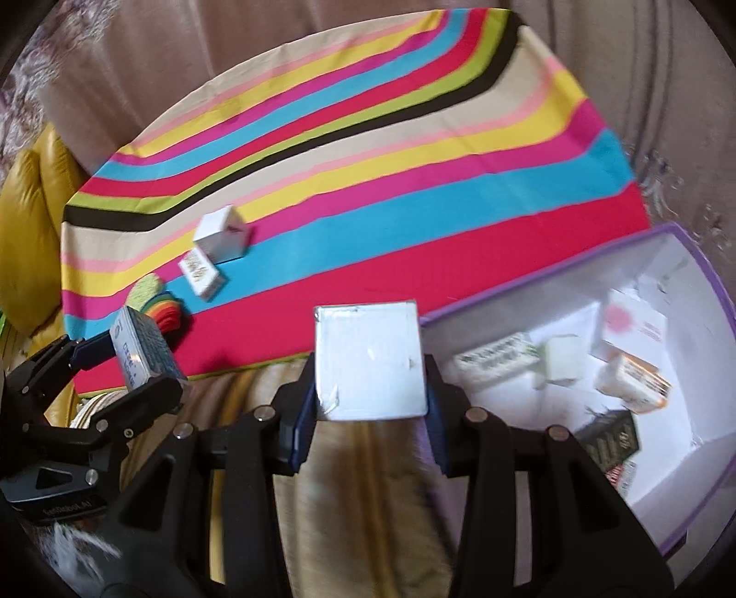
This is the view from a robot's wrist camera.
Compute the depth of the white square box near (370, 361) in camera coordinates. Use centimetres. approximately 9.8 cm
Please determine how far apart the white square box near (370, 361) and the striped cushion near (359, 483) are. Use centimetres. approximately 7.3 cm
Let me know the depth of the flat white carton near (203, 274). Use centimetres. approximately 24.6 cm
Pick the nearer of the white cube box near (223, 235) and the striped cushion near (359, 483). the striped cushion
Compute the depth of the point at (563, 268) in camera coordinates. Use centimetres. approximately 17.1 cm
Taking 12 cm as the threshold, is the point at (584, 409) beyond it from the camera? (Y/N) Y
